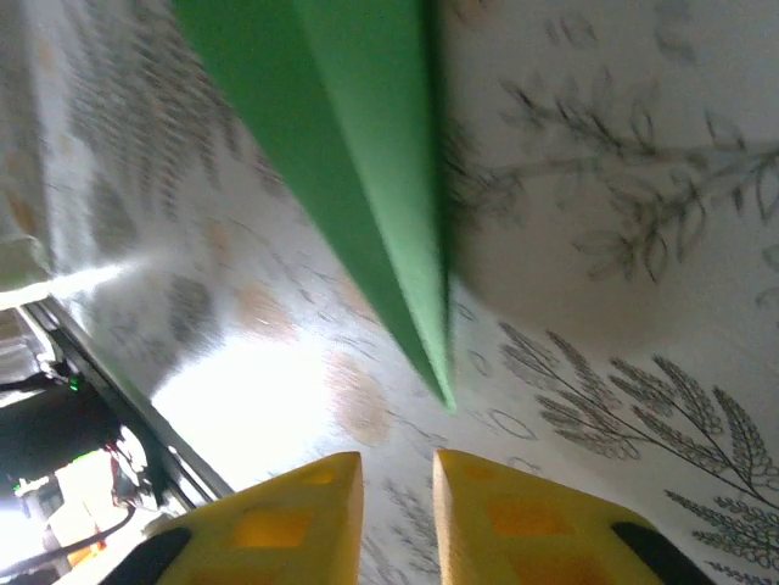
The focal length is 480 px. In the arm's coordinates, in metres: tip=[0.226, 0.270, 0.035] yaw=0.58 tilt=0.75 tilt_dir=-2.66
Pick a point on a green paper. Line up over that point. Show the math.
Green paper: at (329, 79)
Where the gripper would land: (473, 413)
Error right in the image ≈ -0.033 m
Error up in the image ≈ 0.073 m
Image right, in the arm's axes = (cos(yaw), sin(yaw)) = (cos(0.58), sin(0.58)) = (0.836, 0.548)
Image up, in the arm's axes = (-sin(yaw), cos(yaw)) = (-0.548, 0.836)
Move = error right × image right + error up × image up = -0.033 × (0.836, 0.548) + 0.073 × (-0.548, 0.836) = (-0.068, 0.043) m
Goal = tip + move = (0.226, 0.270) + (-0.068, 0.043) = (0.158, 0.313) m
Distance to move = √((-0.068)² + 0.043²) = 0.080 m
Lined up already (within 0.02 m)? 0.080 ≥ 0.02, so no
